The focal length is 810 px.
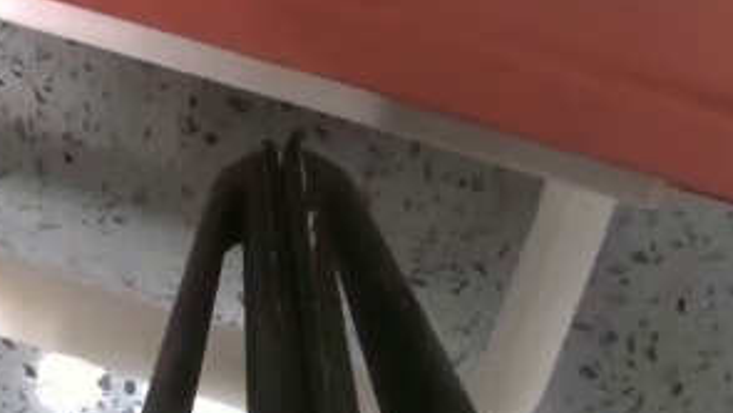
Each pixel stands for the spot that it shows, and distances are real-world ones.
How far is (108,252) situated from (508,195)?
83 mm

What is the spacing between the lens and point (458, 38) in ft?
0.29

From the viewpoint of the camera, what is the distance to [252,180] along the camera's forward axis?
110mm

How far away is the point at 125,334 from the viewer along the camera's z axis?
0.408 ft

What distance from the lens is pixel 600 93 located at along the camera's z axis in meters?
0.09

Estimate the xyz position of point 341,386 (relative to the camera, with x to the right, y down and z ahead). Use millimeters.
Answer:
(-3, 18, 80)

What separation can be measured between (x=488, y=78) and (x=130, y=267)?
0.333 feet

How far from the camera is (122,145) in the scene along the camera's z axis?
0.16 m

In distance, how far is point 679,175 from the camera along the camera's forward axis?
92mm

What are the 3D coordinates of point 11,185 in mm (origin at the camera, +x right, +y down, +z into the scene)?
(-74, -4, 159)

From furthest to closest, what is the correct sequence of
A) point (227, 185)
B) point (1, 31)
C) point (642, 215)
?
point (642, 215) > point (1, 31) > point (227, 185)

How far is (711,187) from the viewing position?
0.303ft

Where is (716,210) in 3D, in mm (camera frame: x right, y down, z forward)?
(68, 1, 176)

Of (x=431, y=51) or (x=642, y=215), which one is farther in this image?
(x=642, y=215)

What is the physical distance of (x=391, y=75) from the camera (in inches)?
3.43

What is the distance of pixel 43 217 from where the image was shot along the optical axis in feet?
0.53

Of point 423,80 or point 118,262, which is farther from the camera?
point 118,262

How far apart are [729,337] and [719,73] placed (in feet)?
0.34

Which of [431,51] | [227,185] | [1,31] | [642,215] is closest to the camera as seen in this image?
[431,51]

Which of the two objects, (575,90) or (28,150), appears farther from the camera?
(28,150)

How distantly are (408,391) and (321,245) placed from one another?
23 millimetres

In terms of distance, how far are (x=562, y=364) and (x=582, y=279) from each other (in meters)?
0.05
